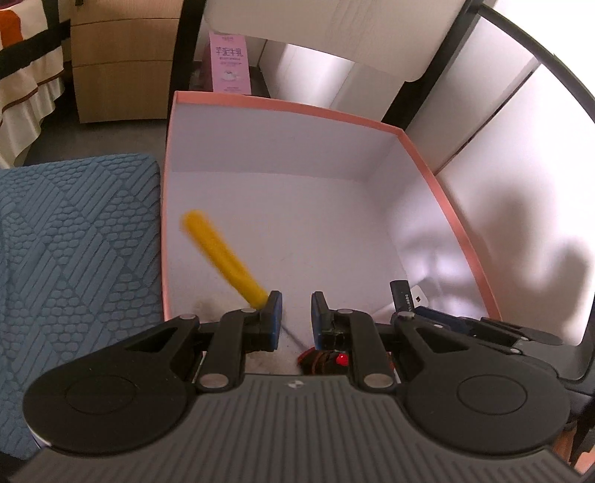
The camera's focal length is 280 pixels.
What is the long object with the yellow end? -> It looks like a screwdriver with a yellow handle.
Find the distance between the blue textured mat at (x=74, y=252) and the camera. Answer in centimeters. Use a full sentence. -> The distance from the camera to the blue textured mat at (x=74, y=252) is 22.3 cm.
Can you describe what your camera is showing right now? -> My black gripper is over a white open-topped bin with a pinkish-orange rim, which has a screwdriver-like tool with a yellow handle in it, and there is blue quilted fabric beside the bin.
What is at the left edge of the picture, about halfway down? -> Blue quilted fabric
